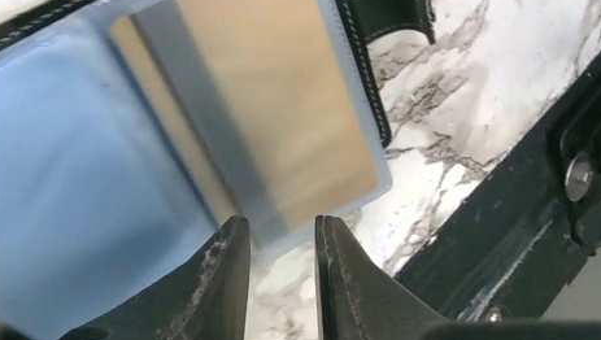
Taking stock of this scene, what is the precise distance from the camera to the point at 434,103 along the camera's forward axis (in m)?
0.243

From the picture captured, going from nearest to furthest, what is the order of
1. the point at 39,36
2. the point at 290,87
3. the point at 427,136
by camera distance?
the point at 39,36 < the point at 290,87 < the point at 427,136

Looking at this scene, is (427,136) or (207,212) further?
(427,136)

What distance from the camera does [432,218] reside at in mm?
260

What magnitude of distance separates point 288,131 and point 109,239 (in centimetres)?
6.0

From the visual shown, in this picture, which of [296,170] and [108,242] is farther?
[296,170]

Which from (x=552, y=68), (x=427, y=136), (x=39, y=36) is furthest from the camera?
(x=552, y=68)

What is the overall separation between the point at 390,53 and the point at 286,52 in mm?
71

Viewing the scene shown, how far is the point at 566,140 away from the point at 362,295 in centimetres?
25.7

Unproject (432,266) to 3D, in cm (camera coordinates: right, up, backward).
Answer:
(6.3, -4.6, -26.9)

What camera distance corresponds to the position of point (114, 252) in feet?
0.524

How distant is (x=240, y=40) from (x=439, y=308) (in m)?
0.183

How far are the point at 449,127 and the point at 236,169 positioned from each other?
0.119 meters

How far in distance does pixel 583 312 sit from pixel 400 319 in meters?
0.359

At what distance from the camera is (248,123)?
6.62 inches

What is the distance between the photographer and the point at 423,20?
0.179 m

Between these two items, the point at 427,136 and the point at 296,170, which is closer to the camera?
the point at 296,170

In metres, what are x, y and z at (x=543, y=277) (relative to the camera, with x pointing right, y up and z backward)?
(0.144, -0.064, -0.332)

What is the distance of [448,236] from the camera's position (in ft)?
0.890

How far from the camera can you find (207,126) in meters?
0.164

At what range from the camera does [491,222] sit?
0.290 m

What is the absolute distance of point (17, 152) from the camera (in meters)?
0.139

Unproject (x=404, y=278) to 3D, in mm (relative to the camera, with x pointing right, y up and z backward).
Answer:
(48, -50, -258)
